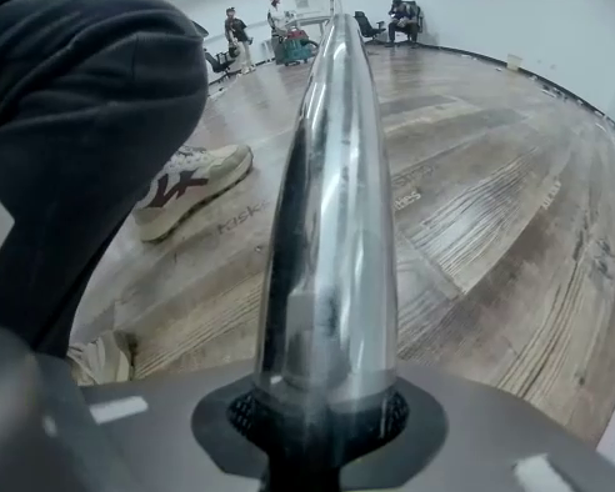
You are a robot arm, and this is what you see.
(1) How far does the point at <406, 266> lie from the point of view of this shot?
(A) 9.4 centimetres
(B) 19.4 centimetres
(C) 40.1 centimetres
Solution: (B) 19.4 centimetres
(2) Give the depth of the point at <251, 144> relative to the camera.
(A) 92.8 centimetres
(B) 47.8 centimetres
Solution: (B) 47.8 centimetres
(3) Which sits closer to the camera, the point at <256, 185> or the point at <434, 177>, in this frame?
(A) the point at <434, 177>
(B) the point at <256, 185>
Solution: (A) the point at <434, 177>
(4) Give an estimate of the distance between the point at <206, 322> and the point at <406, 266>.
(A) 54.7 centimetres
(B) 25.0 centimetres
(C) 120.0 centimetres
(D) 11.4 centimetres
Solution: (B) 25.0 centimetres
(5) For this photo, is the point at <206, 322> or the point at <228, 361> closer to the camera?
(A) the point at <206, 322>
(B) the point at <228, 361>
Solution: (B) the point at <228, 361>
